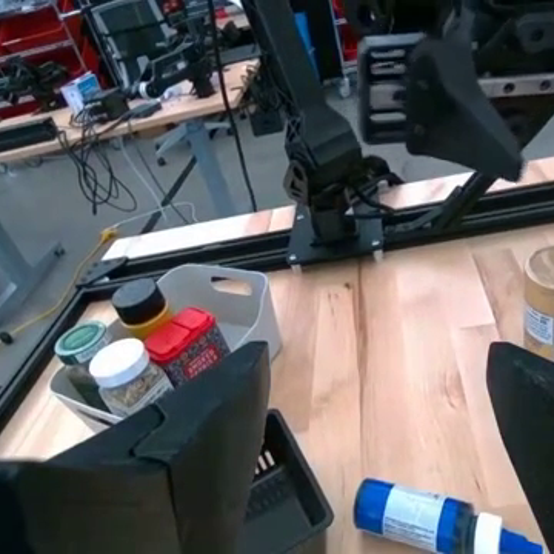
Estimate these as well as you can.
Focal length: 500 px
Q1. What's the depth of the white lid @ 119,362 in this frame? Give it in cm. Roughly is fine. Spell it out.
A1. thirty-nine centimetres

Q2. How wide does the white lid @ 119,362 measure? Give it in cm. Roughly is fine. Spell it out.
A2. four centimetres

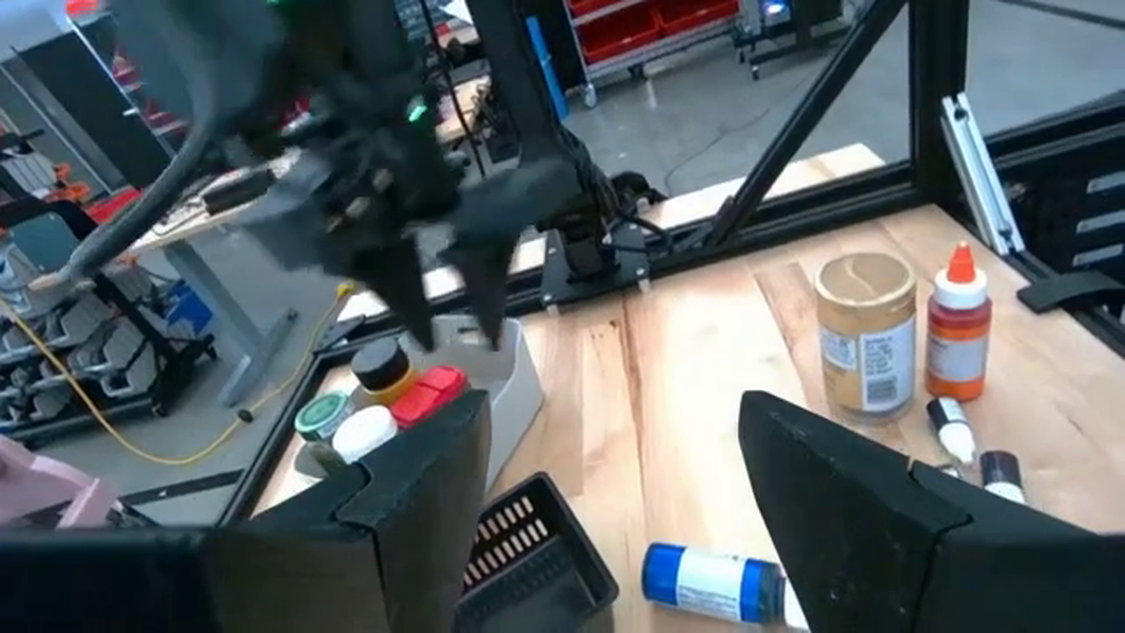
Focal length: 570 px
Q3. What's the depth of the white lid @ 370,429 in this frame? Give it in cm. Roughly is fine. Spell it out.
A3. forty centimetres

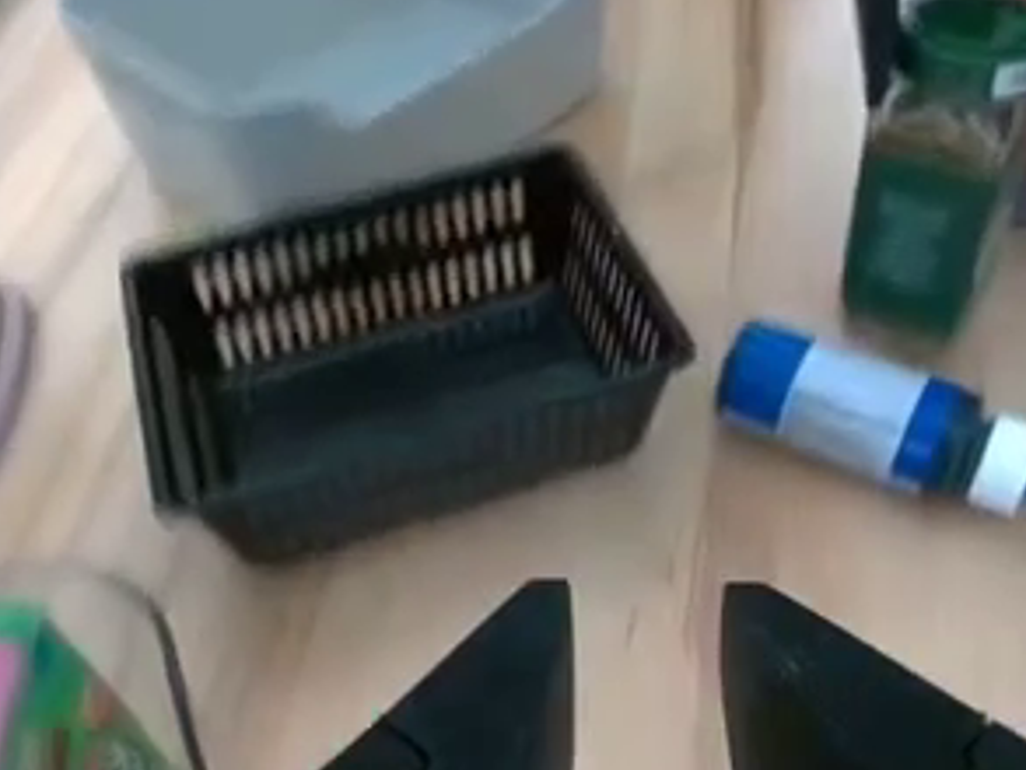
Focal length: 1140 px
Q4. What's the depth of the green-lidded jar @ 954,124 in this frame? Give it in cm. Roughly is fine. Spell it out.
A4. thirty-two centimetres

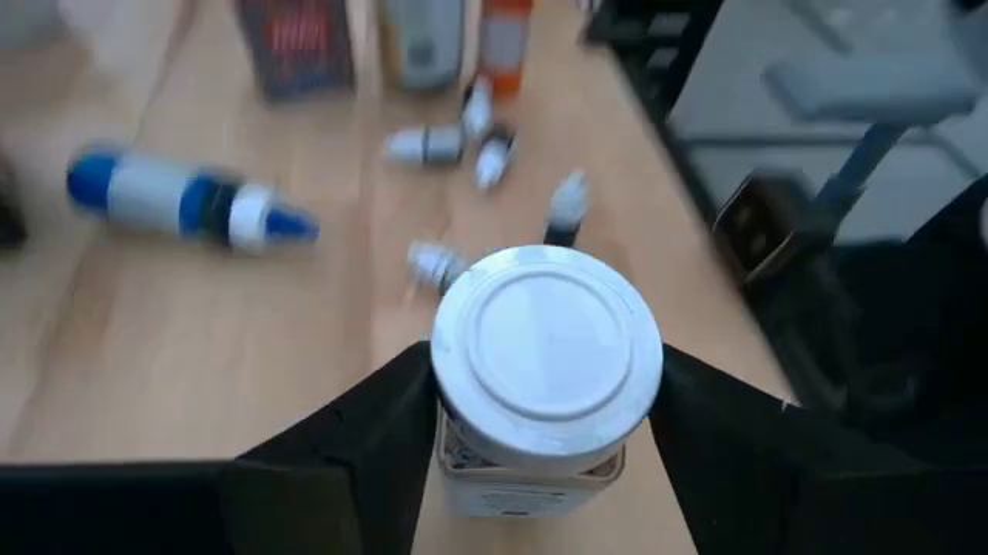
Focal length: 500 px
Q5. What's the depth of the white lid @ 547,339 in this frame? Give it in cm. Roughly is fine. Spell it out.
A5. ten centimetres

